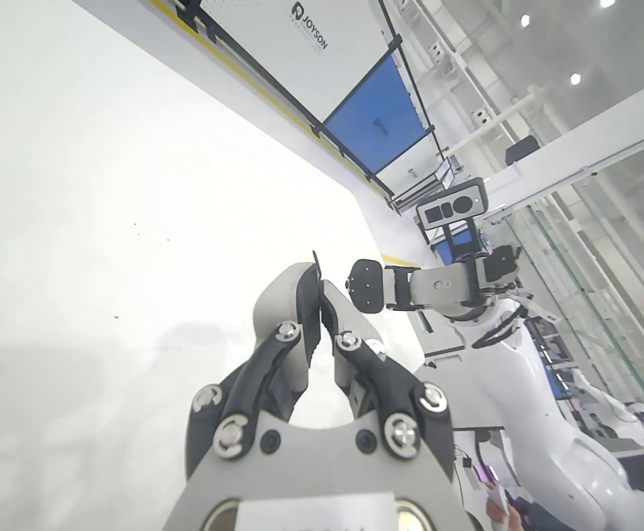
(1) Which is further off, the spot at (331, 99) or the spot at (486, 34)?
(A) the spot at (486, 34) (B) the spot at (331, 99)
Solution: (A) the spot at (486, 34)
(2) Check if the spot at (191, 358) is closer to camera than the spot at (345, 22).
(A) Yes (B) No
Solution: (A) Yes
(3) Can you tell me whether the spot at (479, 75) or the spot at (171, 342) is closer to the camera?
(A) the spot at (479, 75) (B) the spot at (171, 342)
Solution: (B) the spot at (171, 342)
(4) distance from camera to the spot at (454, 67)?
(A) 4.23 m (B) 2.36 m (C) 1.31 m (D) 0.73 m
Solution: (A) 4.23 m
(5) Quick check: how far is the spot at (486, 34) from the spot at (191, 358)?
(A) 21.02 m (B) 3.89 m (C) 11.98 m (D) 6.83 m
Solution: (D) 6.83 m
(6) dist the spot at (345, 22) to the spot at (479, 75)?
(A) 7.30 m (B) 4.38 m
Solution: (B) 4.38 m
